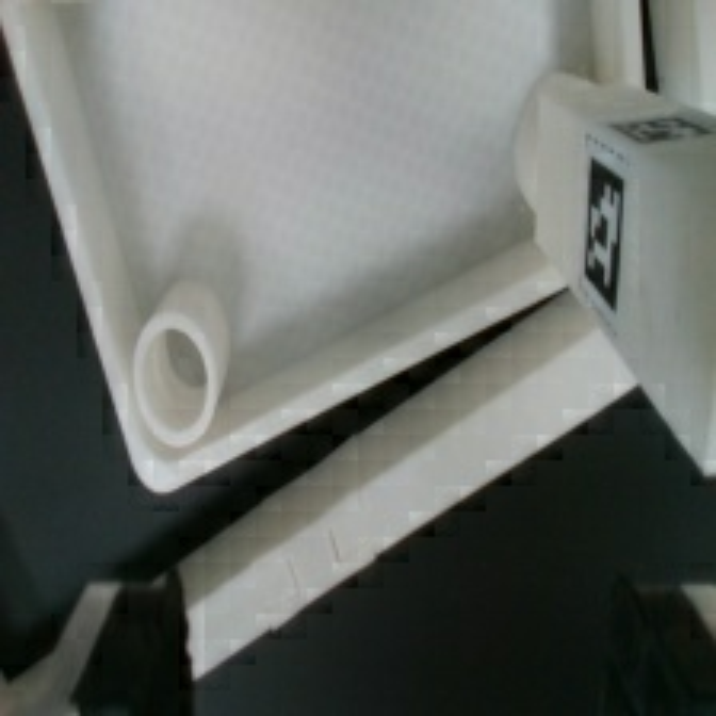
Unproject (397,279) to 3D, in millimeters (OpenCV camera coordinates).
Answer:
(15, -18, 224)

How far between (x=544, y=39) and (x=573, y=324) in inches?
2.59

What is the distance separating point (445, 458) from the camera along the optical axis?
0.702ft

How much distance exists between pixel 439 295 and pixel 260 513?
0.102m

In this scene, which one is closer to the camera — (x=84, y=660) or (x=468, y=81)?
(x=84, y=660)

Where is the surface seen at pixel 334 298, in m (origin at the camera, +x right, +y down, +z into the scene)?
(-0.013, -0.013, 0.225)

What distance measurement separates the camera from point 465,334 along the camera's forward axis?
0.677 ft

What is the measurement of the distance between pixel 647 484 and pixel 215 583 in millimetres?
208

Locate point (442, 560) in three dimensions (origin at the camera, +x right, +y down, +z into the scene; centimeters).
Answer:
(4.0, 5.9, 25.6)

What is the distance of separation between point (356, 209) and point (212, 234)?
0.062 meters

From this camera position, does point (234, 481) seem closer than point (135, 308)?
No

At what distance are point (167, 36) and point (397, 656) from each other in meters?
0.199

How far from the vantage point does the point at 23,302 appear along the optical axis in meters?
0.223

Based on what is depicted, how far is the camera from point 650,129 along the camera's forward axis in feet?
0.436

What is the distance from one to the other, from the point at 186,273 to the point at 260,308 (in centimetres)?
3.2

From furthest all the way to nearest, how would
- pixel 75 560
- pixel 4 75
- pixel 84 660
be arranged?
pixel 75 560
pixel 4 75
pixel 84 660

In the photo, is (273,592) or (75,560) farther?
(75,560)

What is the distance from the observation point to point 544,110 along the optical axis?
0.602 feet

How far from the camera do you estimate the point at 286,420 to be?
8.19 inches

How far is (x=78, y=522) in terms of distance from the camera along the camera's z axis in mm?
246

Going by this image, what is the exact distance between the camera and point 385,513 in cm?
21.8

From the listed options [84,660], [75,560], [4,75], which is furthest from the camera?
[75,560]

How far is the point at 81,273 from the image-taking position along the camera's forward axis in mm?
194
